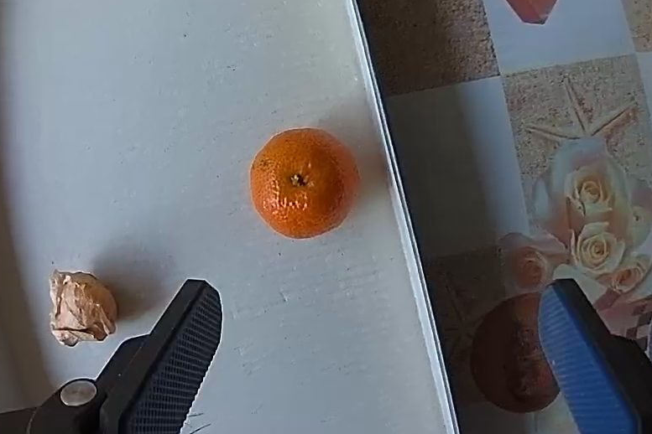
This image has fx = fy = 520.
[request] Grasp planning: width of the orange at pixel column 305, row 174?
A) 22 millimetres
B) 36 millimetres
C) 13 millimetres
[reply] B
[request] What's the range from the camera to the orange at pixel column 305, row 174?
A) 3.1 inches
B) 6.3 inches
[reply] B
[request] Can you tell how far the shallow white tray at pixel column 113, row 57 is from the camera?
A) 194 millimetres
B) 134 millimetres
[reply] A
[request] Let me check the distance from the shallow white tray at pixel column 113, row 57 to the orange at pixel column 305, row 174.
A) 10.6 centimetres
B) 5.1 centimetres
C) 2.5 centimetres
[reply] A
